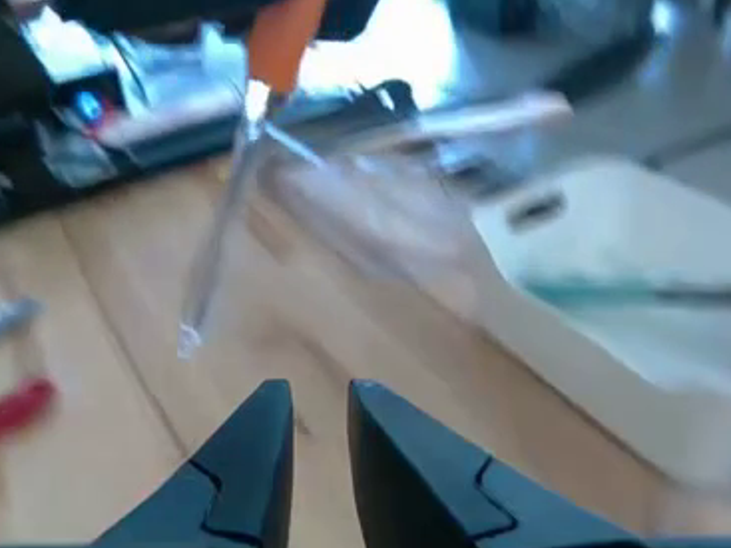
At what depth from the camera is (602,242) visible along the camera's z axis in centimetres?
49.8

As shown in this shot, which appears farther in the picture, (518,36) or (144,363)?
(518,36)

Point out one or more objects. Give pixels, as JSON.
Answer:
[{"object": "thin pale shaft", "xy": [218, 228]}]

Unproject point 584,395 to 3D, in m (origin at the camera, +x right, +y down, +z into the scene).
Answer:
(0.125, 0.071, 0.395)

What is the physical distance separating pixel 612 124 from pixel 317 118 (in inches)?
88.65

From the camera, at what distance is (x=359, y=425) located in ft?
0.327

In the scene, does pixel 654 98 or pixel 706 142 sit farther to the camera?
pixel 654 98

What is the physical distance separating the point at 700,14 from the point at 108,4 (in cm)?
385.9

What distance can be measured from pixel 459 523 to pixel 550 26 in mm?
3838

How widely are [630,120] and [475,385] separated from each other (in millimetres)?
2591

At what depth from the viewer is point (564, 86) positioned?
0.521m

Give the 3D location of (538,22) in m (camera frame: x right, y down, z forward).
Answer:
(0.881, -1.300, 3.593)

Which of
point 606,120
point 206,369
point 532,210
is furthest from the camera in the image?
point 606,120

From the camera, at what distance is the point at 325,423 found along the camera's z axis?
395mm

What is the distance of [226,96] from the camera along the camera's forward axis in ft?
2.609

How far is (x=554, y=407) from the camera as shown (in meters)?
0.408

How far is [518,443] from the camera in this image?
15.15 inches

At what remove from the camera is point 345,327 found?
1.535 ft
